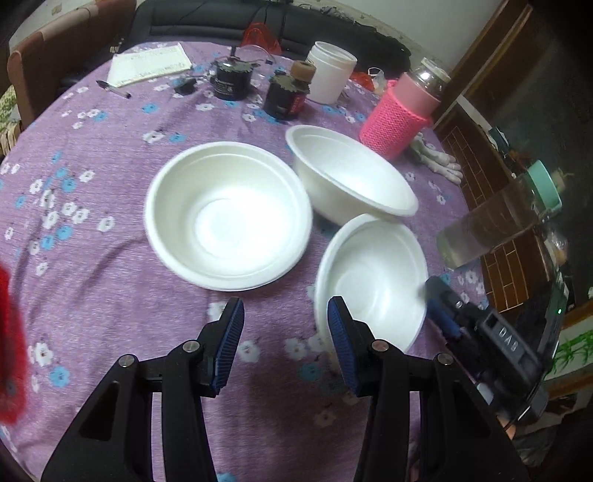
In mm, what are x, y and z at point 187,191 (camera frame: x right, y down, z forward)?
(-86, -45, 186)

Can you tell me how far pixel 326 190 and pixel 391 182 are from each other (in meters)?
0.114

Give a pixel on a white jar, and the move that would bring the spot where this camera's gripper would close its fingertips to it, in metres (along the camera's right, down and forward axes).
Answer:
[330, 74], offset (0.076, -0.316, 0.170)

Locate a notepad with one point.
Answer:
[148,65]

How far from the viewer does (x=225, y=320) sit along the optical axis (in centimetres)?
9.4

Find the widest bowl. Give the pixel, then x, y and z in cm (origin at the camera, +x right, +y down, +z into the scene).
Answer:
[228, 219], at (-5.2, -2.2, 20.6)

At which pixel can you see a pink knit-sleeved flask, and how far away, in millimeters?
(400, 115), 249 millimeters

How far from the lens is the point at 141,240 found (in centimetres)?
17.4

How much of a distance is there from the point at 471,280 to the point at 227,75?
49.5 centimetres

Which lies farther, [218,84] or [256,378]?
[218,84]

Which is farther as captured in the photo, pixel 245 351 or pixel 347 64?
pixel 347 64

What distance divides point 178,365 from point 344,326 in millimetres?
68

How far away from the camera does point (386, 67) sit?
95.3cm

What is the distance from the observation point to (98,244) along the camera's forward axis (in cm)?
15.8

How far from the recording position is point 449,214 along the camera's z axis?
0.326 m

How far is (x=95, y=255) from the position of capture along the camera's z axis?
153mm

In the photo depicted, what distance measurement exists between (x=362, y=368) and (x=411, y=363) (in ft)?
0.066

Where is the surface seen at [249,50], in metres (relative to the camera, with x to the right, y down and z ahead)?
(-0.084, -0.465, 0.401)

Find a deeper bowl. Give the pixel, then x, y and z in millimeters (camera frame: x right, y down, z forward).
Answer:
(348, 178), at (78, -79, 264)

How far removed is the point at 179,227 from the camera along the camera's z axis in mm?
179

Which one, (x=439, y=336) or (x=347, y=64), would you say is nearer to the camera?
(x=439, y=336)

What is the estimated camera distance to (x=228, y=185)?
0.684 feet
